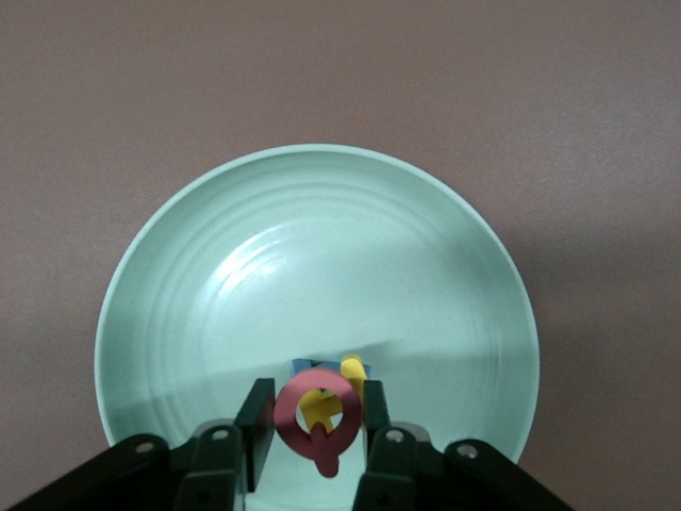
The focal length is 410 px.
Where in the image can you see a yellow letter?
(351, 374)

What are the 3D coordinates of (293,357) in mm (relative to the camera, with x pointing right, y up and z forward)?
(-25, -49, 208)

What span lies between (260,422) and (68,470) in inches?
5.97

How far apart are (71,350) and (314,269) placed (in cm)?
13.4

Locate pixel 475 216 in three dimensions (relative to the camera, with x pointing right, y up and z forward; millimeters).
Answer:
(58, 19, 181)

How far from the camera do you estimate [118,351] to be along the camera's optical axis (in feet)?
0.625

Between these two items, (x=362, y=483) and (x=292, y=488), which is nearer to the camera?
(x=362, y=483)

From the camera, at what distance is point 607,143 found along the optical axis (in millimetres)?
209

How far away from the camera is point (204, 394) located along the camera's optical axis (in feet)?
0.682

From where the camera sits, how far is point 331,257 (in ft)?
0.678

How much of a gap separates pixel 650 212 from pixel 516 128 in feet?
0.268

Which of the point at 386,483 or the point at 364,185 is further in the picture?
the point at 364,185

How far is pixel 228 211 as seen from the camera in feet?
0.652

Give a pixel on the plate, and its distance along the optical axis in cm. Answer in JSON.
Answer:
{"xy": [319, 257], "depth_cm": 20.7}

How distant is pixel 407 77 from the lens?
0.686 ft

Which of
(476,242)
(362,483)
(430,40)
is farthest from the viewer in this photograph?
(430,40)

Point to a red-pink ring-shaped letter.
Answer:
[317, 418]

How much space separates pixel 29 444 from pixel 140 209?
0.136 metres

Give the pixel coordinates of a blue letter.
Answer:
(301, 367)

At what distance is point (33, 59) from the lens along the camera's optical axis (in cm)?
21.0

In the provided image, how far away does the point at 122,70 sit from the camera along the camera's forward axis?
0.688 feet
